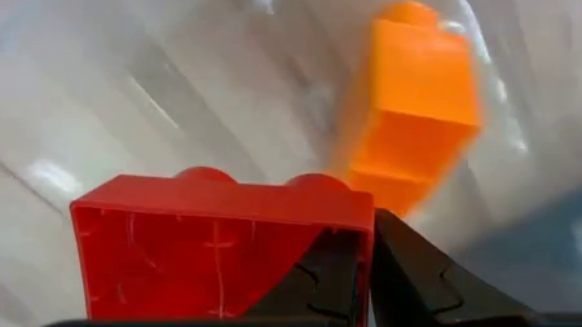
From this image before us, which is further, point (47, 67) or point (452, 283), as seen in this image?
point (47, 67)

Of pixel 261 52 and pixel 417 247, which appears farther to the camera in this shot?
pixel 261 52

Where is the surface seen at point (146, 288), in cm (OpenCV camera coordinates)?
(-3.5, 3.1, 10.6)

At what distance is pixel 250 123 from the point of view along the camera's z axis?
0.190 meters

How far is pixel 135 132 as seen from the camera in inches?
7.49

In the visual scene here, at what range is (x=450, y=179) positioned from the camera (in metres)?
0.213

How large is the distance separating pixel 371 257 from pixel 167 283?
0.051m

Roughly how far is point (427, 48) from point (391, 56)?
0.014 meters

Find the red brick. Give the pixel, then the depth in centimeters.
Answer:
(217,259), 10.0 centimeters

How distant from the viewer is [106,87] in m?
0.179

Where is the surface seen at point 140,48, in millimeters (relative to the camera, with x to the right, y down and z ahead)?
(-58, -45, 170)

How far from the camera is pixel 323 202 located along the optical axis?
9.4 cm

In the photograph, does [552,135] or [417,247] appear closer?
[417,247]

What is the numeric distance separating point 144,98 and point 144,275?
9.7cm

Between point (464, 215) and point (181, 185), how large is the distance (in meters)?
0.176

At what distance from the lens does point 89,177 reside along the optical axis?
7.97 inches

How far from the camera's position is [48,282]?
0.784ft

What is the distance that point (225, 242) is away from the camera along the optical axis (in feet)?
0.321
